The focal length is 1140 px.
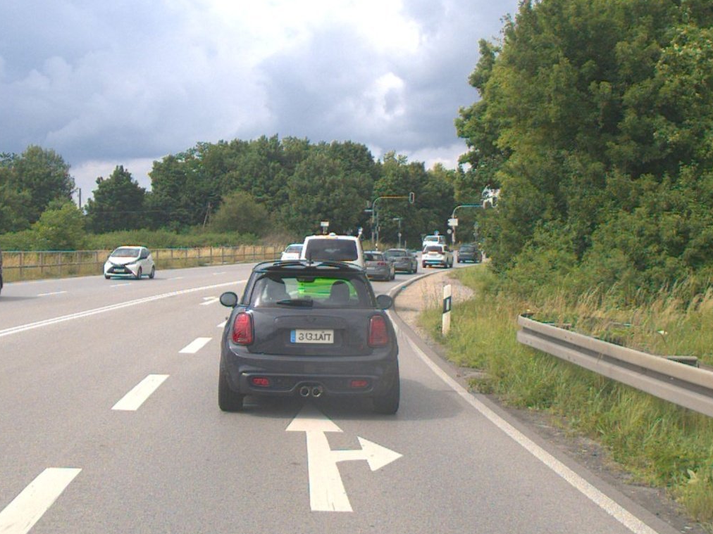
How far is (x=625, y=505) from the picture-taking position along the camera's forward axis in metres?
7.27

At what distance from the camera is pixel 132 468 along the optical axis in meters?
7.92

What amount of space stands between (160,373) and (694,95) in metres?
17.1

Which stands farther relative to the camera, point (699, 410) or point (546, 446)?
point (546, 446)

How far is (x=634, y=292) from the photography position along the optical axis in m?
24.2

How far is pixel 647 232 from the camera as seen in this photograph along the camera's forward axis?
25.3 metres

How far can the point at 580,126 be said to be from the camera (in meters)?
27.7

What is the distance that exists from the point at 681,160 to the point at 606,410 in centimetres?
1838

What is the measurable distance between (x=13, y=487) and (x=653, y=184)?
850 inches

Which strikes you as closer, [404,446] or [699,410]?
[699,410]

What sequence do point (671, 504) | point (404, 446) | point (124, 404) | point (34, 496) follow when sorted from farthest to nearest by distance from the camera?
point (124, 404)
point (404, 446)
point (671, 504)
point (34, 496)

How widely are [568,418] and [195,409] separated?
3.57 meters

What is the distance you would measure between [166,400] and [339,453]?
132 inches

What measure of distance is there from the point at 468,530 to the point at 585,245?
23.5 meters

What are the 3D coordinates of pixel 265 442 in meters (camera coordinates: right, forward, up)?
(-0.75, 9.28, -1.37)

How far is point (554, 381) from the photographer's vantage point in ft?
39.2

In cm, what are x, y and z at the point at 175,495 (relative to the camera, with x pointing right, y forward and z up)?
(-114, 711, -138)

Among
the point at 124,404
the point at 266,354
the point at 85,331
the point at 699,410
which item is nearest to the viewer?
the point at 699,410

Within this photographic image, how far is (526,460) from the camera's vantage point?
8735mm

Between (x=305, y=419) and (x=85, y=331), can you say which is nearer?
(x=305, y=419)

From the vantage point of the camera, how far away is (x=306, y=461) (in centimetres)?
839

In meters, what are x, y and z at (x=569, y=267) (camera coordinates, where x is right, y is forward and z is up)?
(4.49, 24.66, -0.02)

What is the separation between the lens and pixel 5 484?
7282 mm
